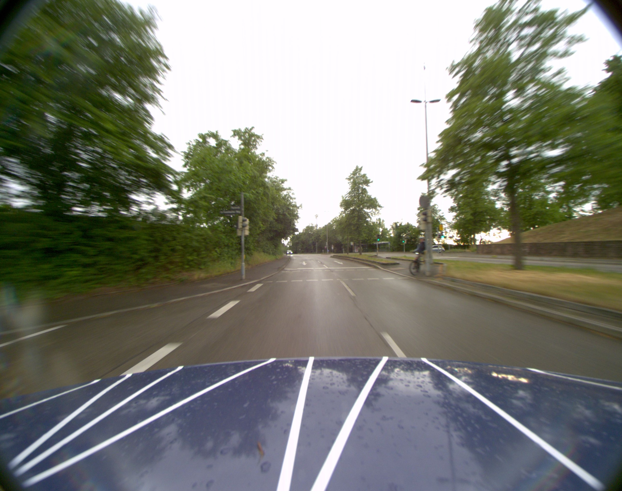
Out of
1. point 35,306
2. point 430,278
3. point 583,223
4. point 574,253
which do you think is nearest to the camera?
point 35,306

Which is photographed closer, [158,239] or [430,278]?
[158,239]

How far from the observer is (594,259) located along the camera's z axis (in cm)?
1559

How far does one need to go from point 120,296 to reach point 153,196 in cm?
388

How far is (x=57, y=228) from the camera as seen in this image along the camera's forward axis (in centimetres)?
634

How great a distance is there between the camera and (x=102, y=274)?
6.96m

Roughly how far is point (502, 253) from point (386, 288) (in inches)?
873

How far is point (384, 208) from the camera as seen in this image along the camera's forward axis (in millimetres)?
26517

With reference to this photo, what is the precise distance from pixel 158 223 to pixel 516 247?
13.5 m

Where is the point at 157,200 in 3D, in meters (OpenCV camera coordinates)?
(-6.05, -1.86, 8.57)

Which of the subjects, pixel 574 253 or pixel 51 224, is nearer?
pixel 51 224

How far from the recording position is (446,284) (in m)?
8.15

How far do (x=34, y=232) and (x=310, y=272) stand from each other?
37.9ft

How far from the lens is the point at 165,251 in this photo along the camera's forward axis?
8610 mm

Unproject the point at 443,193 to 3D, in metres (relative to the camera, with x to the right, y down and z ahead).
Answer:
(6.01, -2.50, 10.00)

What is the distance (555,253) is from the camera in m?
18.2

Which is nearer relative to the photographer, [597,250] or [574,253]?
[597,250]

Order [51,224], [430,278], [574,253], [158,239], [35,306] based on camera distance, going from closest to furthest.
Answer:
1. [35,306]
2. [51,224]
3. [158,239]
4. [430,278]
5. [574,253]

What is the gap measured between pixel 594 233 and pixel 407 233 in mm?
36352

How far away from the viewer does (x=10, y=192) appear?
24.1 feet

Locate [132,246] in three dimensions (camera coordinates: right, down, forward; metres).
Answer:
(-6.48, -0.05, 7.88)

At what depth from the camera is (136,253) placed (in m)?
7.67

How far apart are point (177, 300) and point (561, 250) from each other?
26.9m
